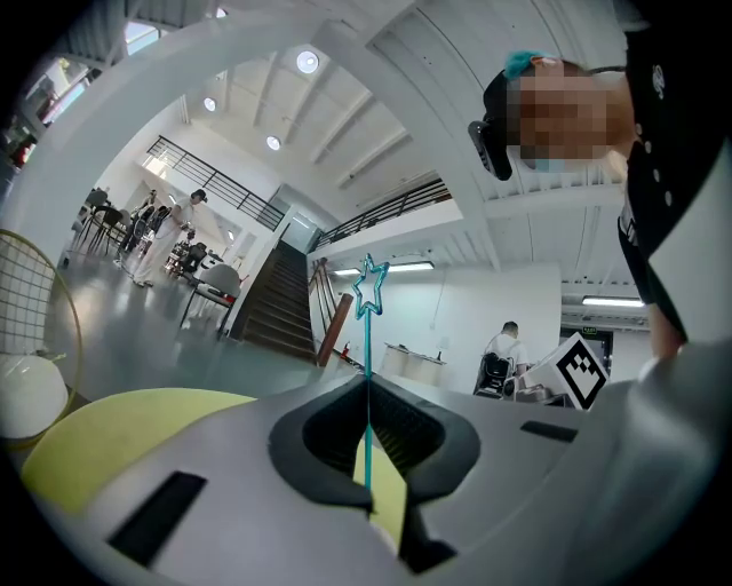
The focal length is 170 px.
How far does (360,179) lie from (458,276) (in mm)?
5138

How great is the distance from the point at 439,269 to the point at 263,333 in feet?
10.47

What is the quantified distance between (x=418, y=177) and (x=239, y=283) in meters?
5.33

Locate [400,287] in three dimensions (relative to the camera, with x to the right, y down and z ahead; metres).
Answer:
(0.757, -0.080, 3.646)

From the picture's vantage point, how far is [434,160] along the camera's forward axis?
4.081ft

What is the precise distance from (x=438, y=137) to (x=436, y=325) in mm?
2530

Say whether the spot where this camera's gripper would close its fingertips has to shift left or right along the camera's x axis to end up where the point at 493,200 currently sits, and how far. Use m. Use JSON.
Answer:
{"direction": "right", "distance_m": 1.390}

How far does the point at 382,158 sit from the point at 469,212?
14.818ft

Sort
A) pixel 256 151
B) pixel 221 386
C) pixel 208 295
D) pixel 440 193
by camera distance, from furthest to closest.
1. pixel 256 151
2. pixel 440 193
3. pixel 208 295
4. pixel 221 386

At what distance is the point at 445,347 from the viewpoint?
2312 mm

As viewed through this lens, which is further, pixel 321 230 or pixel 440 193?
pixel 321 230

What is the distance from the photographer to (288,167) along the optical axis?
5254 millimetres

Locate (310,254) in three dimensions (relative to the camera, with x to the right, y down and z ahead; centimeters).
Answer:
(-182.1, -122.3, 548.3)

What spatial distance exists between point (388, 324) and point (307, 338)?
5.321 feet

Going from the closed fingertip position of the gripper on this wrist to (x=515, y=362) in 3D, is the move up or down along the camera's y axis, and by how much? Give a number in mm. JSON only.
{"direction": "down", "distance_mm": 608}

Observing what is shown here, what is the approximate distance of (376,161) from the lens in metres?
4.79

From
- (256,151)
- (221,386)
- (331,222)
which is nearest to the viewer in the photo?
(221,386)

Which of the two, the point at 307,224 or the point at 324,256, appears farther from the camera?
the point at 307,224

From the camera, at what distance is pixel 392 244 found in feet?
9.07

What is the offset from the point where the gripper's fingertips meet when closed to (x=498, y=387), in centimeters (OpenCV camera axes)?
(121.4, 83.3, 112.7)

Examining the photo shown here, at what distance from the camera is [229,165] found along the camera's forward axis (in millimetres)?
4096

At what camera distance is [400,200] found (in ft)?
10.52

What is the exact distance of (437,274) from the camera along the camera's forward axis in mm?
3118

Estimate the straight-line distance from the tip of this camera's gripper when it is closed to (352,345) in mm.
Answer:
4009

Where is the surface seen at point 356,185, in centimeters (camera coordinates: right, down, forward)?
(-36.0, -409.3, 605.5)

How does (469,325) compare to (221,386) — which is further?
(469,325)

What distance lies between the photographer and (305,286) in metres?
4.10
